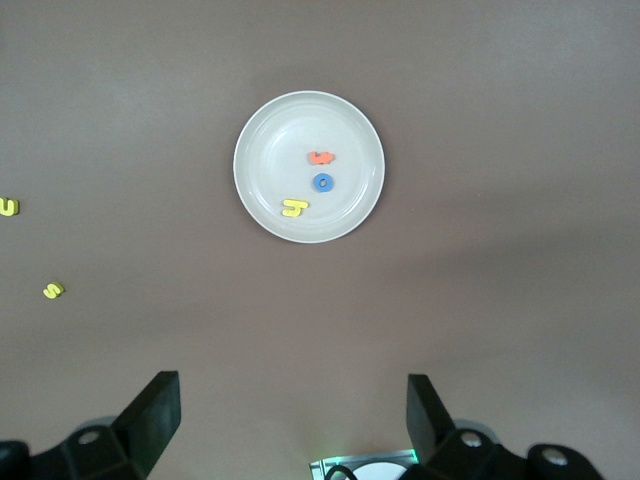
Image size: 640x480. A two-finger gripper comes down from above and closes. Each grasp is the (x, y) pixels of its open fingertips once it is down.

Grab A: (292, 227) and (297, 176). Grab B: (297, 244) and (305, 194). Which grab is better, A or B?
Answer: B

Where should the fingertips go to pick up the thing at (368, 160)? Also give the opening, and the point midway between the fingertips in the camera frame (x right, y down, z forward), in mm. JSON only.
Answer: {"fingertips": [[303, 190], [310, 247]], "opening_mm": 83, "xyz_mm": [-22, -31, 547]}

